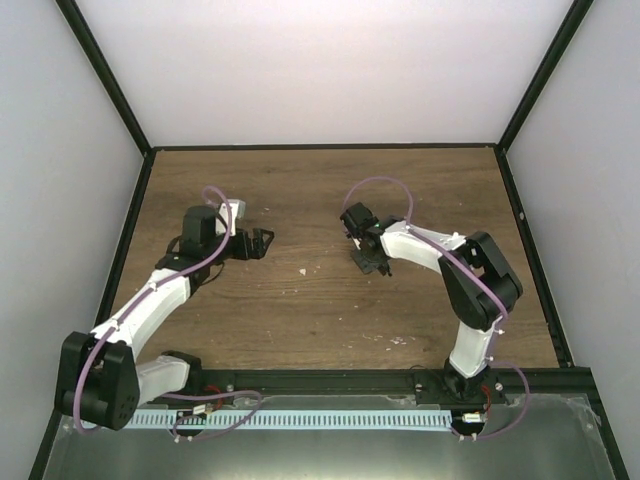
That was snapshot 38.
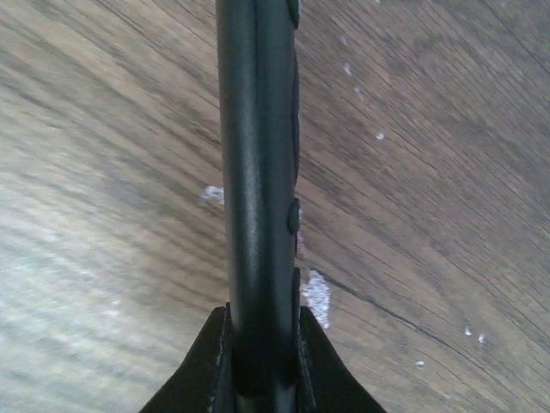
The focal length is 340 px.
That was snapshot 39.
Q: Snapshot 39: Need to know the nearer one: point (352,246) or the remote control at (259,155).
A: remote control at (259,155)
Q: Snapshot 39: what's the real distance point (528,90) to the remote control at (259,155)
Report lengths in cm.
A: 13.0
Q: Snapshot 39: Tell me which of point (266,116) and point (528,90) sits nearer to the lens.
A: point (266,116)
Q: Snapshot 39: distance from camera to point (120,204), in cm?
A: 10.2
